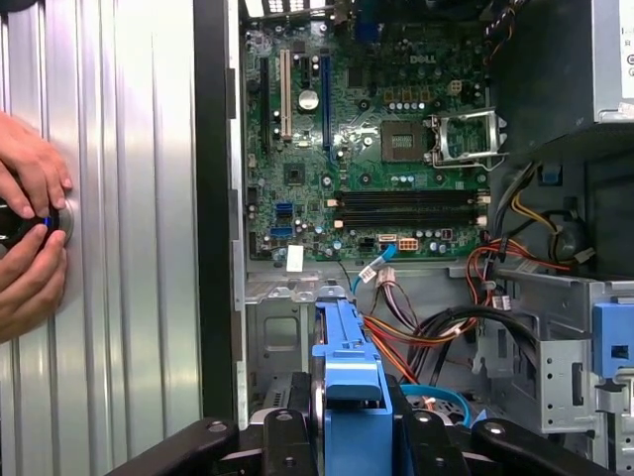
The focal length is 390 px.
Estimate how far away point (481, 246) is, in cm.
38.0
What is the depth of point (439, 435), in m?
0.100
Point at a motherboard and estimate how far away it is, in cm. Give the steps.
Position in the image: (344, 180)
Opposite edges: (364, 32), (366, 257)
Size in pixels = √((366 − 364)² + (257 − 32)²) = 225 px
True size ≈ 22.9 cm
Depth = focal length × true size / size in pixels = 390 × 22.9 / 225 = 39.7 cm
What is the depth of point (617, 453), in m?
0.258
